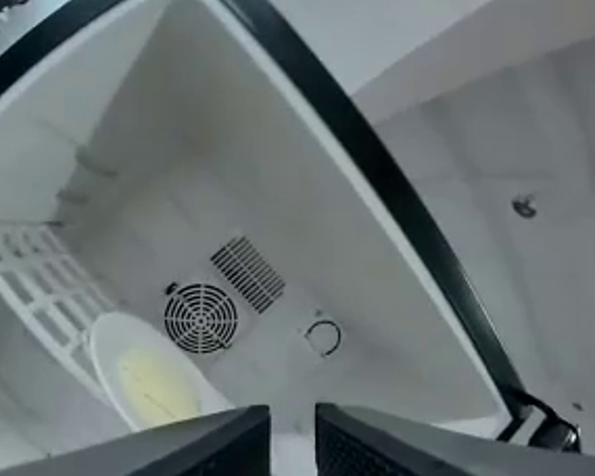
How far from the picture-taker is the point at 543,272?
2.982m

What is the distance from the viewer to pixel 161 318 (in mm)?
321

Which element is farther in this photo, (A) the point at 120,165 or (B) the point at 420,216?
(A) the point at 120,165

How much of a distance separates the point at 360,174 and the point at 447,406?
216 mm

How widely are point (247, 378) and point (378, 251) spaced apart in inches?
9.75

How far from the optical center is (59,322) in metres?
0.174

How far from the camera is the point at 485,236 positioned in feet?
11.390

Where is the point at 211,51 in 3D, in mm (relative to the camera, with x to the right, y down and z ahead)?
(-48, -106, 161)

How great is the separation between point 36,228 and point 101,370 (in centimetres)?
15.2

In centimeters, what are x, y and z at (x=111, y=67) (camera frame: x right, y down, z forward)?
(-10.6, -9.9, 15.4)

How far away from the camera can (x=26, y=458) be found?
0.729 feet

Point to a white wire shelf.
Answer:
(49, 287)

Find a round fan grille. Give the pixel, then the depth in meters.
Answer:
(199, 318), 0.328 meters

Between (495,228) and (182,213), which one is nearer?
(182,213)

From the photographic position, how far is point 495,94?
226.6cm

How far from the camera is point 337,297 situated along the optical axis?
34.6cm

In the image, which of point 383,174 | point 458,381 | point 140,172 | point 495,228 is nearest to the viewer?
point 383,174

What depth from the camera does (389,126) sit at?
3568 mm

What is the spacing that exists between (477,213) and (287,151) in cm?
378.4
